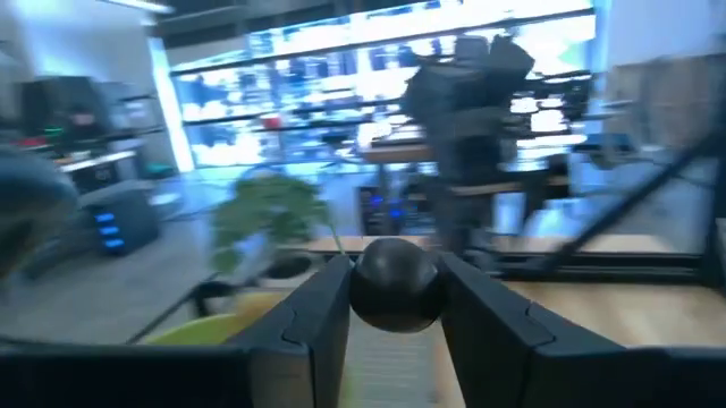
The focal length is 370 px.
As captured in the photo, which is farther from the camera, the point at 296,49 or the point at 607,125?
the point at 296,49

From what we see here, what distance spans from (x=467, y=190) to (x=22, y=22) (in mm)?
4470

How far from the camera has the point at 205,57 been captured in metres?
4.23

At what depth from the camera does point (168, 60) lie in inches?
170.80

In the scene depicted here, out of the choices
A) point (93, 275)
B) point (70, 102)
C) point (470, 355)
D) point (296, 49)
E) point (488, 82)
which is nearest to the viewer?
point (470, 355)

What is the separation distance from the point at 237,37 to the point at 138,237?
243.9 centimetres

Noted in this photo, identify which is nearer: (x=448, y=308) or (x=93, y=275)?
(x=448, y=308)

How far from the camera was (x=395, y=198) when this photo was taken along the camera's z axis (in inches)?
83.14

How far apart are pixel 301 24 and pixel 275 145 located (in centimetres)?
132.5

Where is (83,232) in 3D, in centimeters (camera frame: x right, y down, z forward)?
(-244.5, 22.1, 315.2)

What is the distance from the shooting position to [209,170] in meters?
4.54

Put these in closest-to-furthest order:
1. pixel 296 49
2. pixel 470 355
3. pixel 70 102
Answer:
pixel 470 355 < pixel 70 102 < pixel 296 49

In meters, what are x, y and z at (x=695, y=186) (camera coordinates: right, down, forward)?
(0.465, -0.029, 0.511)

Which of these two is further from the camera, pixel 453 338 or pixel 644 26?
pixel 644 26

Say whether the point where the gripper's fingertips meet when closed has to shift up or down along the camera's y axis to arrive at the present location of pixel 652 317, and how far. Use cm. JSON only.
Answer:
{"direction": "down", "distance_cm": 13.0}

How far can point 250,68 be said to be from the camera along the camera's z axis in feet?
13.54

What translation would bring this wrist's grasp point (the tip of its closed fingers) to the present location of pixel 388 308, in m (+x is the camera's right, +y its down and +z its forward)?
(-0.004, 0.008, -0.013)

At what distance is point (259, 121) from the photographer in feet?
13.85

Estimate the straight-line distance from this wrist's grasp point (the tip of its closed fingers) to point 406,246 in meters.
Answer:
0.01

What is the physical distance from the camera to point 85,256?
3144mm

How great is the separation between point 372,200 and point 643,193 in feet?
6.36

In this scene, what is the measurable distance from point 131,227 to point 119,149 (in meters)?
0.80

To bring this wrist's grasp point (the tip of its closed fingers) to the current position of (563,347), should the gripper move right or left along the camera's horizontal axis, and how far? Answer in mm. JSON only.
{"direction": "right", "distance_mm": 21}

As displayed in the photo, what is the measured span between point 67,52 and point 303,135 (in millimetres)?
2338

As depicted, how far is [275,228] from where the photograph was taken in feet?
1.66

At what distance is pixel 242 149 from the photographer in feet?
14.37

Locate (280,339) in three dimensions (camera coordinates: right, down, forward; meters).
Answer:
(-0.014, 0.021, 0.059)
